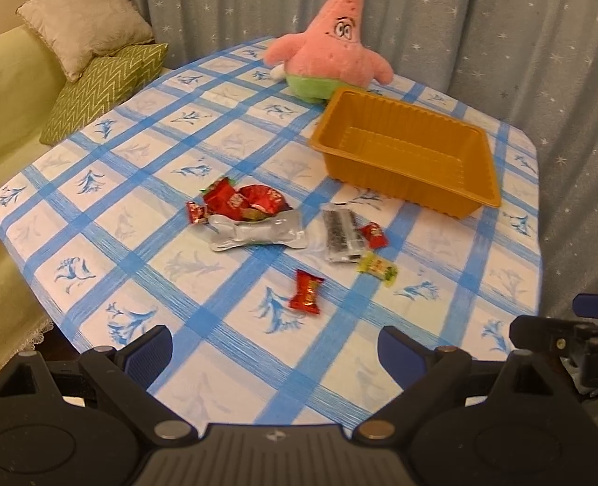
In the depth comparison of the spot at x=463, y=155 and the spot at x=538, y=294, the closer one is the spot at x=538, y=294.
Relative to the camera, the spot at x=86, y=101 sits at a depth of 93.1 cm.
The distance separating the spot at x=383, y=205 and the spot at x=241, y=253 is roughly 21.3 cm.
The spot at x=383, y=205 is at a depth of 48.4 cm.
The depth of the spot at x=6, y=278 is 73.0 cm.
